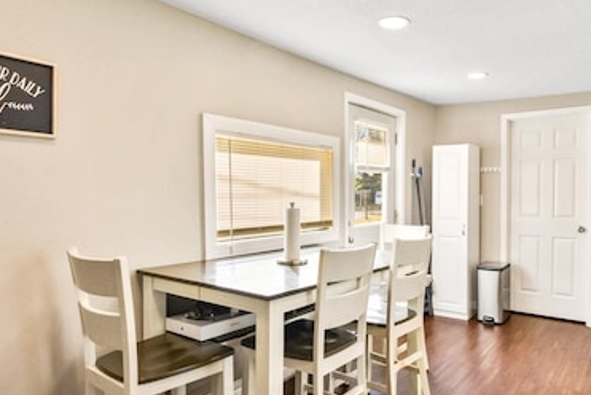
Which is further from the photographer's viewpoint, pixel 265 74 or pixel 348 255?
pixel 265 74

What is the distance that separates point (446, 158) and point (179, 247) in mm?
3049

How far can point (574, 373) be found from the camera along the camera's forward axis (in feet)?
10.1

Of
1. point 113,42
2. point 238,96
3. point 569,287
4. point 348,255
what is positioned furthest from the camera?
point 569,287

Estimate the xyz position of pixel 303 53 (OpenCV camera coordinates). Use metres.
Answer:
(0.07, -1.01, 3.32)

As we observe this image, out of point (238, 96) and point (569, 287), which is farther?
point (569, 287)

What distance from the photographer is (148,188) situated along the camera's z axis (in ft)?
8.18

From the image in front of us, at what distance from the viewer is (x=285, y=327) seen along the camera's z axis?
93.6 inches

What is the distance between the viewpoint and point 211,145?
9.02 feet

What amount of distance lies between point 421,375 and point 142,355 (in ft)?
5.01

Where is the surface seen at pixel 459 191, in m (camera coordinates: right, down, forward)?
(1.68, -0.05, 4.53)

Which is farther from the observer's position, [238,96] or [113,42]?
[238,96]

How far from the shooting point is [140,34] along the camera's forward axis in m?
2.47

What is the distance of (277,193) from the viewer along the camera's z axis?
10.5 ft

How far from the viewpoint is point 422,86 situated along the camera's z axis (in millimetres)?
4267

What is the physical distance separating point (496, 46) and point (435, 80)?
1.00 metres

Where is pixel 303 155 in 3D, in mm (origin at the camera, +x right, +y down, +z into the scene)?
(76, -304, 3414)

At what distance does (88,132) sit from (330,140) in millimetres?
1822

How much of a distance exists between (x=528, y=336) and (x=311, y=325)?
8.55 feet

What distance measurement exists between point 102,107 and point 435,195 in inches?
133

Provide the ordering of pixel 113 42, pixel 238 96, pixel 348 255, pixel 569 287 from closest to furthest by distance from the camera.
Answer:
pixel 348 255 < pixel 113 42 < pixel 238 96 < pixel 569 287

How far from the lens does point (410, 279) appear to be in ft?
8.04

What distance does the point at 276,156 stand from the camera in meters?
3.20
